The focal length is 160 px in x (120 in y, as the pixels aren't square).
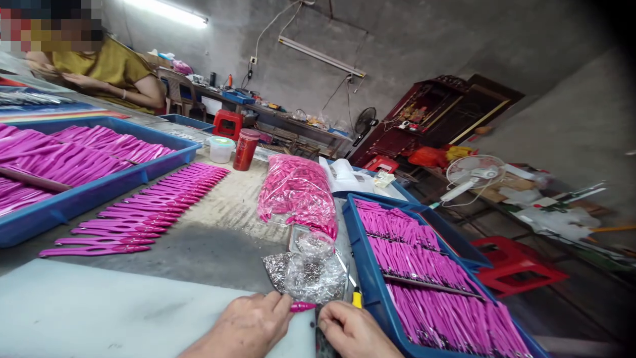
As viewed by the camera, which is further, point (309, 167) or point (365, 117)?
point (365, 117)

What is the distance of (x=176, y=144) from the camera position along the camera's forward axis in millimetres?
455

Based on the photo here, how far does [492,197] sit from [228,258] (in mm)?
2557

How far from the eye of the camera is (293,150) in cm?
226.8

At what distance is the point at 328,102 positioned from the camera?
2.463 meters

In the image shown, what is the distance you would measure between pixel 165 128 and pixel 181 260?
0.749 metres

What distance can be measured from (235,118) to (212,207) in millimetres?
1867

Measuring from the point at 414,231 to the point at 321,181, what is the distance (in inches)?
12.51

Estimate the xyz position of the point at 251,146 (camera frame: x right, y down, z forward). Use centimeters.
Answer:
(-21.8, -14.3, 49.2)

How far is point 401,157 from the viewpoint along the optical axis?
3306mm

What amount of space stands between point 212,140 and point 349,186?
51.9cm

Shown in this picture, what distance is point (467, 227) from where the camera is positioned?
7.978ft

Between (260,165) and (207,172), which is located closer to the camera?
(207,172)

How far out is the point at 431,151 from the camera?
232.6 centimetres

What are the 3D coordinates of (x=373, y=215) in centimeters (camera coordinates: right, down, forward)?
(16.5, 14.7, 50.3)

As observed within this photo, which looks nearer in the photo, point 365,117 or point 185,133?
point 185,133

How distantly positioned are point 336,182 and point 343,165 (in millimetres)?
202

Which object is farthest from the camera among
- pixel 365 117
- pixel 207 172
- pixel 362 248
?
pixel 365 117

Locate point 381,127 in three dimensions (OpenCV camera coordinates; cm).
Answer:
(92.6, -101.4, 251.4)

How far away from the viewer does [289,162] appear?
0.546m

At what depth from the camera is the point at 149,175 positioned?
1.088 ft

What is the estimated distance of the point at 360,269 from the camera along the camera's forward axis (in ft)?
1.216

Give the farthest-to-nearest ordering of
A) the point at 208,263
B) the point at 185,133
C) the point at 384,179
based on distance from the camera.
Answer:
the point at 384,179 > the point at 185,133 > the point at 208,263
